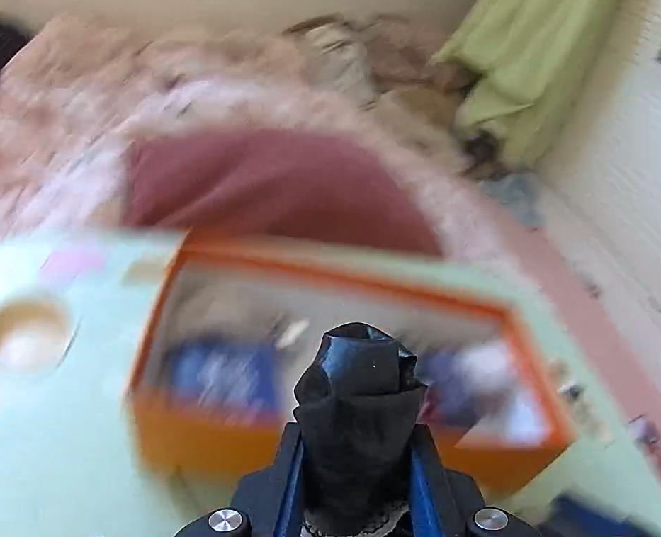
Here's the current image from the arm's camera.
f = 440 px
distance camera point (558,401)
0.237 meters

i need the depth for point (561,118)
0.989 meters

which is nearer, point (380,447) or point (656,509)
point (380,447)

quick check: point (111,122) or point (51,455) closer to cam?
point (51,455)

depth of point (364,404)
0.096 meters

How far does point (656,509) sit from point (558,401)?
0.189 meters

